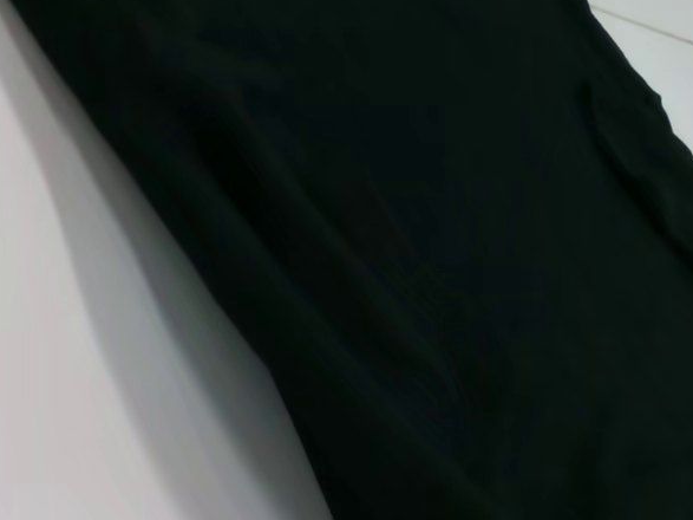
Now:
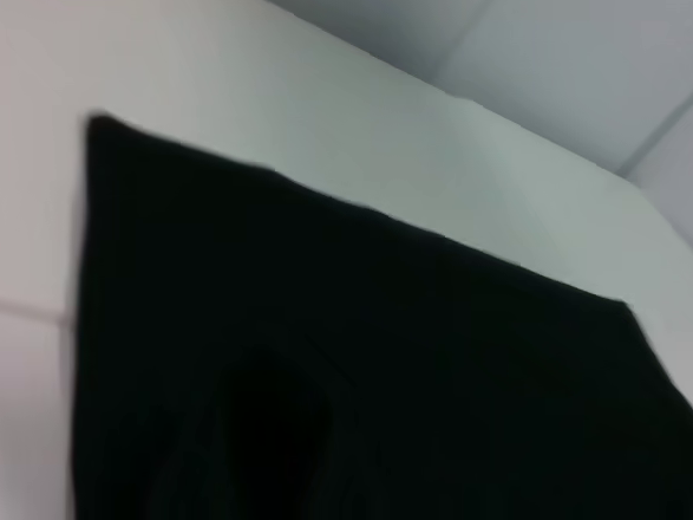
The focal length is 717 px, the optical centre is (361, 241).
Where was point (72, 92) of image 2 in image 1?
out of view
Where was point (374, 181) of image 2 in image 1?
out of view
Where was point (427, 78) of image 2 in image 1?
out of view
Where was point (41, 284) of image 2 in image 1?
out of view
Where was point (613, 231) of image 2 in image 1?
out of view
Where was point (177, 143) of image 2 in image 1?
out of view
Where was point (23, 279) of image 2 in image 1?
out of view
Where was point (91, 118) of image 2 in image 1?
out of view
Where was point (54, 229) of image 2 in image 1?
out of view
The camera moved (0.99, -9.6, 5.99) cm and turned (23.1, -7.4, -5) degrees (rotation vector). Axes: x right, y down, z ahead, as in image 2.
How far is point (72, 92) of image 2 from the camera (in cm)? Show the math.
Match in image 1: out of view, so can't triangulate
Estimated depth ≈ 44.3 cm
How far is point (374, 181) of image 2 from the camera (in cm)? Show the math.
Match in image 1: out of view, so can't triangulate
Estimated depth ≈ 59.7 cm
